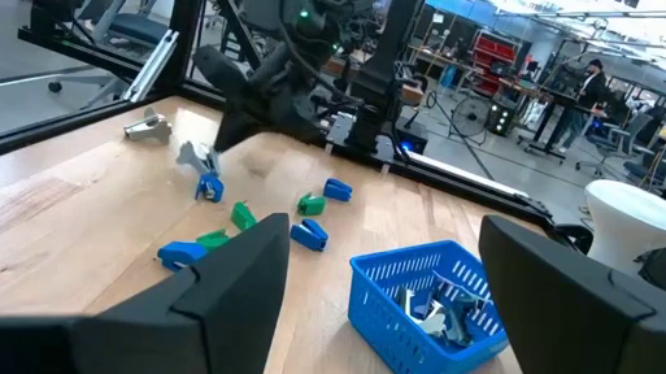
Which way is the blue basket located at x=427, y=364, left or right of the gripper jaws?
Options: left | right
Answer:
right
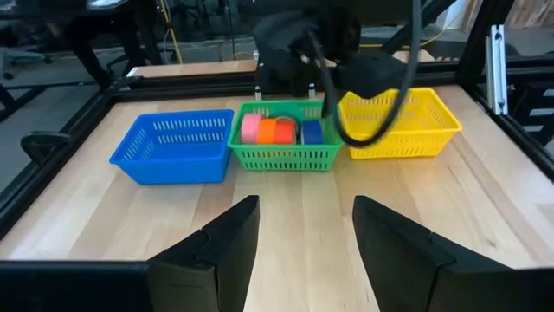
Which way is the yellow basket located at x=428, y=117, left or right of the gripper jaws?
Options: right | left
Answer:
right
